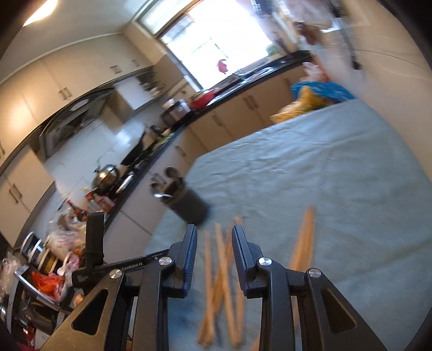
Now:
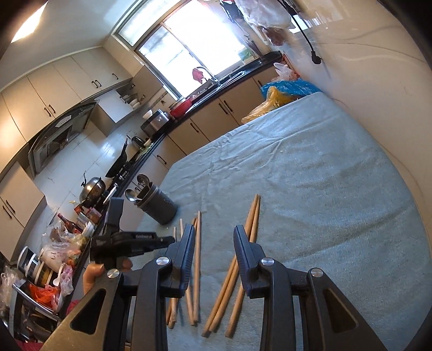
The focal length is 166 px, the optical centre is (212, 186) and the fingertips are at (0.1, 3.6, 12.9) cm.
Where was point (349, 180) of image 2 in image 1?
[399, 199]
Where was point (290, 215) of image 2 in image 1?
[347, 231]
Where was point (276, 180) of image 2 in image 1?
[330, 190]
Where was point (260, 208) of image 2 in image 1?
[315, 220]
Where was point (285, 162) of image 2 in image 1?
[336, 170]
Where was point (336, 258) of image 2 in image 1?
[387, 277]
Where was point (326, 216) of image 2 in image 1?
[382, 235]
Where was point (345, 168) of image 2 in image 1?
[395, 185]
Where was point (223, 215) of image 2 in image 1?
[271, 223]
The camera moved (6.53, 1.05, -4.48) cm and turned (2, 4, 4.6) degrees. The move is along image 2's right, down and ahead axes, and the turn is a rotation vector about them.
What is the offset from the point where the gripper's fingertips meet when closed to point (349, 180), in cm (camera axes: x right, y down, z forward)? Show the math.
In image 1: (399, 199)
Lens distortion: too large to triangulate
Estimated depth ≈ 18.2 cm
Right of the camera ≈ 20.1 cm
Down from the camera ≈ -0.9 cm
Offset = (right, down, depth) - fingertips = (20.1, -0.9, 18.2) - (0.1, 3.6, 12.9) = (20.0, -4.5, 5.3) cm
Would closing now pinch that exact spot? no
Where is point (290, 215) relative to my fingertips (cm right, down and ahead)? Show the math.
In image 1: (347, 231)
Lens distortion: too large to triangulate
Estimated depth ≈ 22.3 cm
Right of the camera ≈ 11.4 cm
Down from the camera ≈ 4.3 cm
Offset = (right, down, depth) - fingertips = (11.4, 4.3, 22.3) - (0.1, 3.6, 12.9) = (11.3, 0.7, 9.4) cm
Would closing now pinch that exact spot? no
